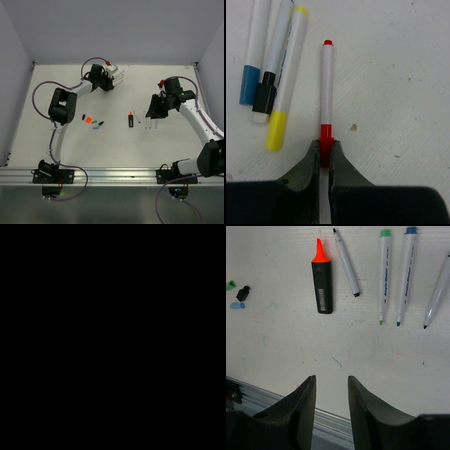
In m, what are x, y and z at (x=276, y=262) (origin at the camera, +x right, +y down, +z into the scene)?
(-0.097, -0.118, 0.285)

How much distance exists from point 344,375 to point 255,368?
23.6cm

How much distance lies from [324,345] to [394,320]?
0.412 feet

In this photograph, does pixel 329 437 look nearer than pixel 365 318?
No

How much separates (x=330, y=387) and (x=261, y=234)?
0.283m

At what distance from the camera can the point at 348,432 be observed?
1.273 feet

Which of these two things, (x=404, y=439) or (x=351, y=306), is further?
(x=351, y=306)

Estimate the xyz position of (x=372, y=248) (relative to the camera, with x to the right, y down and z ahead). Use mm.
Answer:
(42, -106, 221)

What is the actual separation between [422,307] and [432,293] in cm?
2.0

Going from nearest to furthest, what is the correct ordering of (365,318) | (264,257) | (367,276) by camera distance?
(367,276), (365,318), (264,257)

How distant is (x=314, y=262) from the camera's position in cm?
24.2

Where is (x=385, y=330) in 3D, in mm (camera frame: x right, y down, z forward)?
(66, -11, 258)

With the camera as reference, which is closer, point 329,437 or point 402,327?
point 402,327

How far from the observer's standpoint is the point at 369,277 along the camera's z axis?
237 mm

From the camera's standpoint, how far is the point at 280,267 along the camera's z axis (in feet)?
0.935

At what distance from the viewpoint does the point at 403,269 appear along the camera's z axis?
0.212 m

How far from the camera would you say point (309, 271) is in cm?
26.8

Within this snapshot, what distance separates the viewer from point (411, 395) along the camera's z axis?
11.28 inches

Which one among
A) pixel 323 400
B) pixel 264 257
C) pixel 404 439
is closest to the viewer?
pixel 404 439

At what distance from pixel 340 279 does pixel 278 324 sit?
0.502ft

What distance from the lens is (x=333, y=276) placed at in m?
0.256

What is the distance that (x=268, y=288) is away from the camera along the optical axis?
314mm

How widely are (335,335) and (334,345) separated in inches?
0.70
